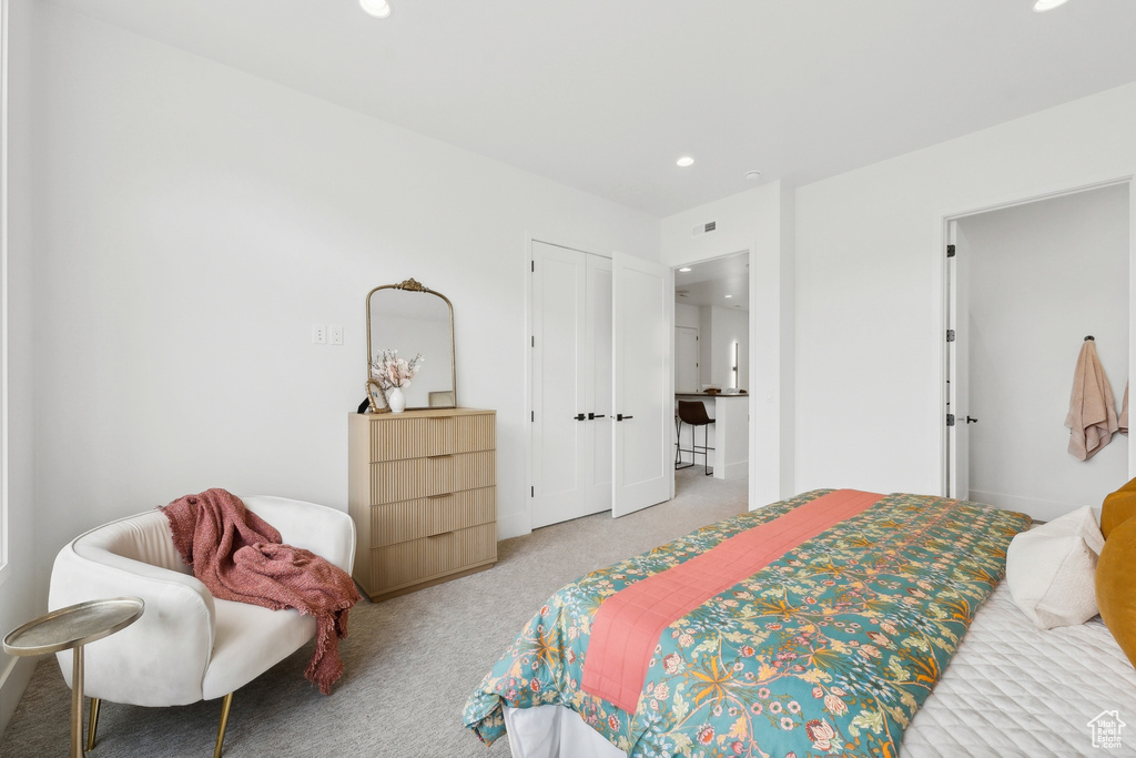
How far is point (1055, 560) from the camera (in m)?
1.131
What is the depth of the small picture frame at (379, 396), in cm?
271.7
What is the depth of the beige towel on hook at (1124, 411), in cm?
344.3
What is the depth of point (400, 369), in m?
2.811
